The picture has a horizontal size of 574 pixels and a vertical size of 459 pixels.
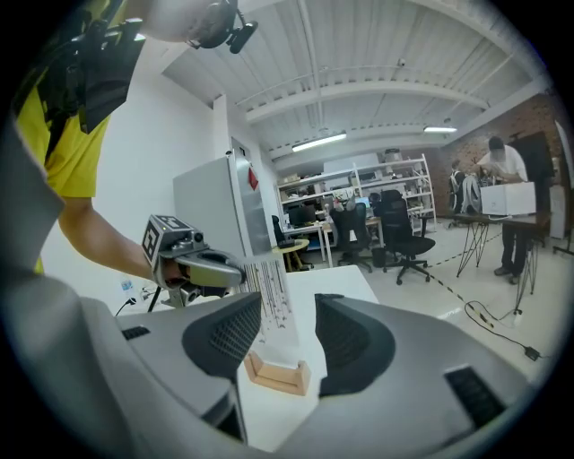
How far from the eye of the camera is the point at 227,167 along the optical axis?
75.7cm

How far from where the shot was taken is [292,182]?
319.5 centimetres

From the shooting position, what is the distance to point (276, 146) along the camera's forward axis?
327.3cm

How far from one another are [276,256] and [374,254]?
7.053 feet

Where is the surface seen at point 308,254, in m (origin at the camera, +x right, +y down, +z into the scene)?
(0.500, 0.619, 3.160)

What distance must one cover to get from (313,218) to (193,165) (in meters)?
2.39

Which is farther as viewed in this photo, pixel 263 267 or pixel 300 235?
pixel 300 235

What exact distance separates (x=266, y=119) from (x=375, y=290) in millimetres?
3241

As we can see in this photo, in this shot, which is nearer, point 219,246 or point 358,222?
point 219,246

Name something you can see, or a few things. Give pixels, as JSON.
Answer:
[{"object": "wooden holder", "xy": [278, 374]}]

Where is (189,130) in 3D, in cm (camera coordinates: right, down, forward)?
(-103.3, -102.9, 105.7)

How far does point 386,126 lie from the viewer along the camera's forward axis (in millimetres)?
2519

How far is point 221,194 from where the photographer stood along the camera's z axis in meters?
0.78

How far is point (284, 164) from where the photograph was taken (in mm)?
3677

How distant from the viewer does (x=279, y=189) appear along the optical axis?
11.344 ft

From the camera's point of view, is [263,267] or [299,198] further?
[299,198]

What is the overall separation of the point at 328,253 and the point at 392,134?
3.57 m

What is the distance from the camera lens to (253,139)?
6.774ft
